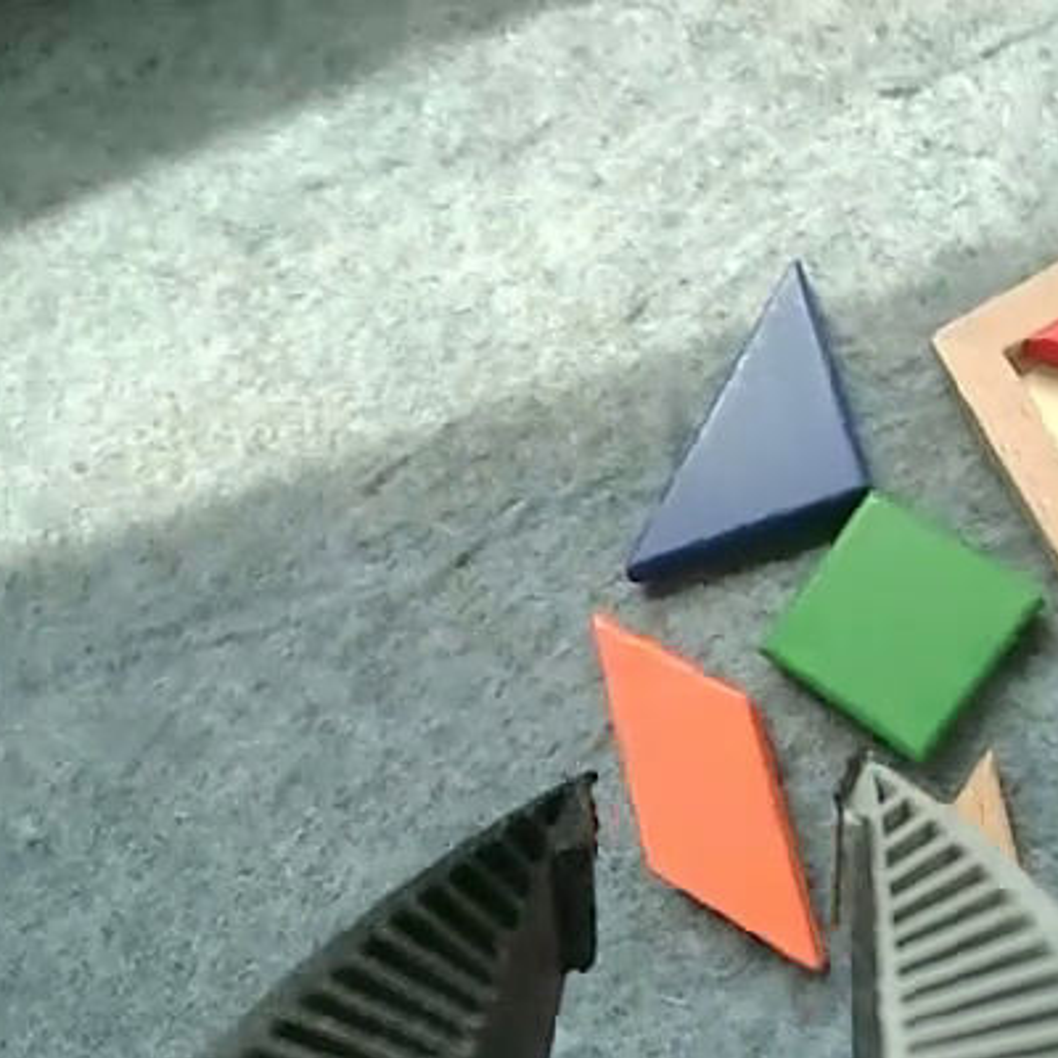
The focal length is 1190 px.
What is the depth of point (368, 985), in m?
0.10
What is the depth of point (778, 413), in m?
0.22
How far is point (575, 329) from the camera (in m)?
0.24
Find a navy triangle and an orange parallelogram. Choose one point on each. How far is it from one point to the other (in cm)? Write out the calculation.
Navy triangle: pixel (755, 437), depth ≈ 21.7 cm
Orange parallelogram: pixel (710, 786), depth ≈ 20.8 cm
Gap across the image ≈ 6.3 cm
Depth gap = 21.7 − 20.8 = 0.9 cm
Distance = √(gap across the image² + depth gap²) = √(6.3² + 0.9²) = 6.4 cm
